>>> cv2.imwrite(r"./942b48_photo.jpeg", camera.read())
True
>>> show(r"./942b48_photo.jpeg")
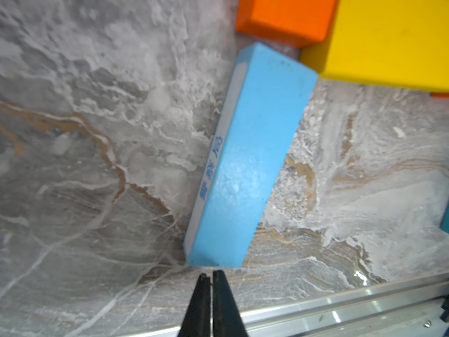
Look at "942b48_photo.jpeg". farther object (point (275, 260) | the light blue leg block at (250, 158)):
point (275, 260)
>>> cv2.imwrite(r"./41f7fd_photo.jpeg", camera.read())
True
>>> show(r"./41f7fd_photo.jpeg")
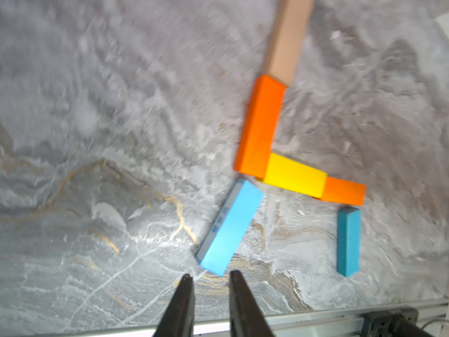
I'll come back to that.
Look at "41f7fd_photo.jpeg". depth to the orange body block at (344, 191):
25 cm
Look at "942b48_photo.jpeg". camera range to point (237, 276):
12 cm
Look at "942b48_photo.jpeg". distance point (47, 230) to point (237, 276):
10 cm
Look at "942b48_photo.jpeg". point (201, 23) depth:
7 cm
